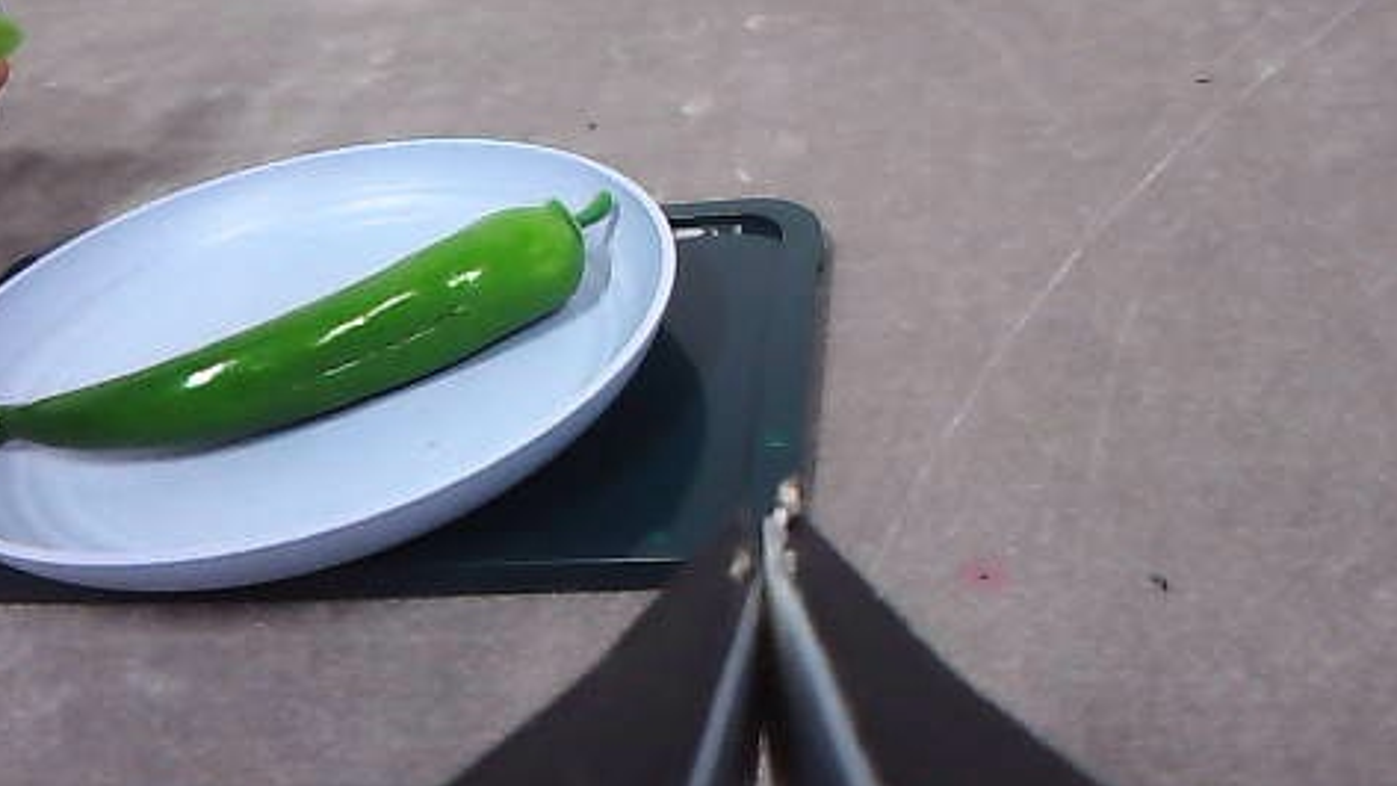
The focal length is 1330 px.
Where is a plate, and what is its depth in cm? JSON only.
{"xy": [252, 243], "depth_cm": 41.6}
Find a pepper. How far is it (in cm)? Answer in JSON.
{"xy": [509, 267], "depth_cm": 36.2}
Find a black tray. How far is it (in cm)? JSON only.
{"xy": [698, 441], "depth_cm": 33.5}
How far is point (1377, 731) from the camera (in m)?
0.246
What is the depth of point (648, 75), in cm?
53.7
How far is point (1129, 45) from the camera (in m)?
0.508
